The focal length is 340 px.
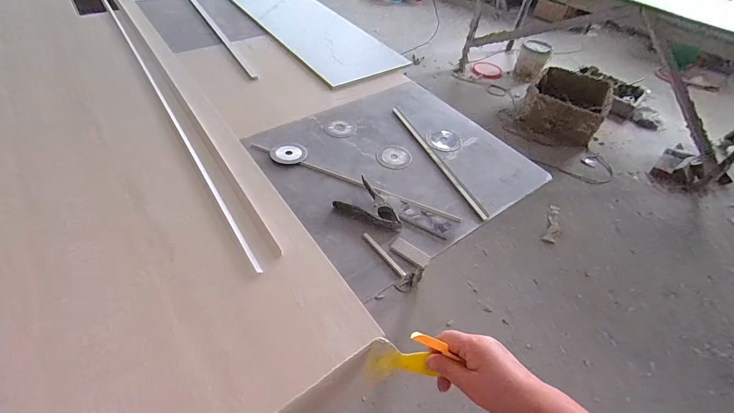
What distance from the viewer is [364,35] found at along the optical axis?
1.292 m

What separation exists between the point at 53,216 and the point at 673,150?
2.858 metres

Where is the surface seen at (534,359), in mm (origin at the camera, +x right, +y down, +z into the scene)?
(679, 623, 1376)

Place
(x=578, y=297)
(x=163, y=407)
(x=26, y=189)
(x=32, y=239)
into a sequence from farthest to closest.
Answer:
(x=578, y=297) > (x=26, y=189) > (x=32, y=239) > (x=163, y=407)

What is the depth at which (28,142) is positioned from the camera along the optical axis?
0.545 meters

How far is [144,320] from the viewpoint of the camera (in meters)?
0.380

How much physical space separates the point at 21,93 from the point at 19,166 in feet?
0.749

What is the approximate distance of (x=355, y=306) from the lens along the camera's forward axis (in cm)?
40.9

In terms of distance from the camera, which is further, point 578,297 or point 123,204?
point 578,297

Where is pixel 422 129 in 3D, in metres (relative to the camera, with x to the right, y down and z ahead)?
(0.168, -0.231, 1.020)

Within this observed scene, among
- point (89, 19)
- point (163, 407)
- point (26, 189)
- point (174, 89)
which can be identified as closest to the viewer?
point (163, 407)

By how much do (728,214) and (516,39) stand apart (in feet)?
5.458

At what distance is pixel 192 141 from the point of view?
1.911ft

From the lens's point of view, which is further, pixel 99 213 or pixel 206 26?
pixel 206 26

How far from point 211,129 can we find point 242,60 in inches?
27.22

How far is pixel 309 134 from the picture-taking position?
959 mm

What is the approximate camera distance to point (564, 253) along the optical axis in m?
1.700

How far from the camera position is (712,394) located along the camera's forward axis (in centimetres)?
139.1

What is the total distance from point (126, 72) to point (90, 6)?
16.02 inches

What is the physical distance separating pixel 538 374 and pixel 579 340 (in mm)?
254

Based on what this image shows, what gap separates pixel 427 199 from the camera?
837mm

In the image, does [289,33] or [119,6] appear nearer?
[119,6]

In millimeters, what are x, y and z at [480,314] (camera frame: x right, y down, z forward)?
(485, 462, 1450)
